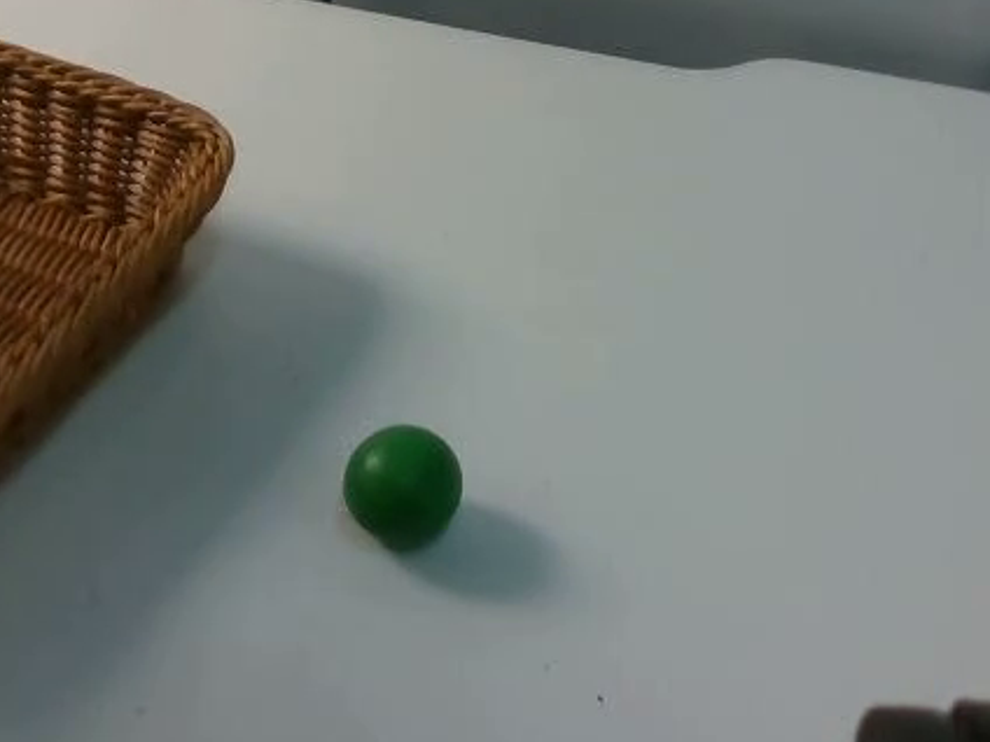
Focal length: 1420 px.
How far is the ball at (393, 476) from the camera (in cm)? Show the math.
Actual size ≈ 4.4 cm
Edges: (359, 447), (450, 524)
Size in pixels = sqrt((450 - 359)^2 + (524 - 447)^2) = 119 px
Depth = focal length * actual size / size in pixels = 1420 * 4.4 / 119 = 52.5 cm
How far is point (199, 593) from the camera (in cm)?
51.7
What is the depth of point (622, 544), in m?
0.542
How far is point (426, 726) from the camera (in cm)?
48.1
